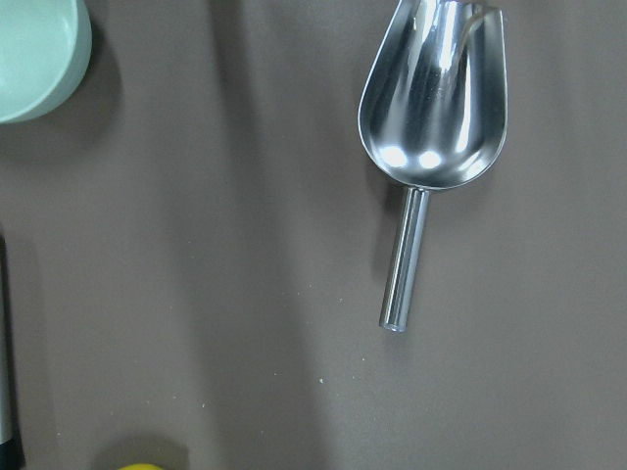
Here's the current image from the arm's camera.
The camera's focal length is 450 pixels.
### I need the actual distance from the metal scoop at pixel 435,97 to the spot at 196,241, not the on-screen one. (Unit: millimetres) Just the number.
207

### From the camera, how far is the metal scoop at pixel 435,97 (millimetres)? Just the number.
314

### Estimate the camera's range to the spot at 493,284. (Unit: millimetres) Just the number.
338

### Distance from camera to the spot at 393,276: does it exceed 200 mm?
yep

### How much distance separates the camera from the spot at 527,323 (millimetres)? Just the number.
338

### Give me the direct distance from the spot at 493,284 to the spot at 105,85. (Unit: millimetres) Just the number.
335

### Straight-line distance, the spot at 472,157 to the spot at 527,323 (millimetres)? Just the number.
134

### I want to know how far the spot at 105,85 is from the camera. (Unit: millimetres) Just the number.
354

